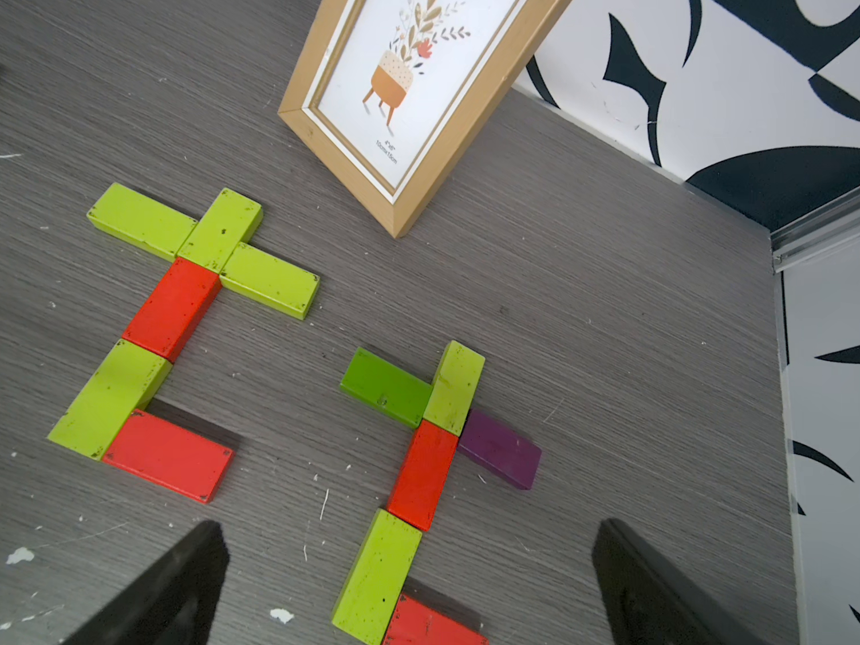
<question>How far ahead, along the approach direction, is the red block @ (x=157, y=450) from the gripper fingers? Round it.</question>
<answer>The gripper's remaining advance to be level with the red block @ (x=157, y=450) is 0.10 meters.</answer>
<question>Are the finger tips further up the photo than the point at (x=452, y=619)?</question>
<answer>Yes.</answer>
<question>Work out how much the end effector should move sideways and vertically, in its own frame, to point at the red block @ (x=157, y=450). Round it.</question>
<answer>To line the gripper up with the red block @ (x=157, y=450) in its own frame, it should move 0.15 meters to the left and 0.07 meters down.</answer>
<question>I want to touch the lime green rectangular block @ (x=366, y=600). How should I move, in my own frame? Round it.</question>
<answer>The fingertips will meet the lime green rectangular block @ (x=366, y=600) after a gripper-frame move of 0.03 meters to the left, 0.14 meters down and 0.07 meters forward.</answer>
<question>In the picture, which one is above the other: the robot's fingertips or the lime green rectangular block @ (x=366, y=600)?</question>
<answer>The robot's fingertips appear above the lime green rectangular block @ (x=366, y=600) in the picture.</answer>
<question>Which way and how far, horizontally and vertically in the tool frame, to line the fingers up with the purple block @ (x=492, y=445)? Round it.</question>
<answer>The in-plane displacement from the gripper axis to the purple block @ (x=492, y=445) amounts to 0.05 meters to the right and 0.10 meters down.</answer>
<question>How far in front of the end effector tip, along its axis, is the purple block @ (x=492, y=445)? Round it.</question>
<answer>The forward distance from the fingertips along the gripper's pointing direction to the purple block @ (x=492, y=445) is 0.14 meters.</answer>
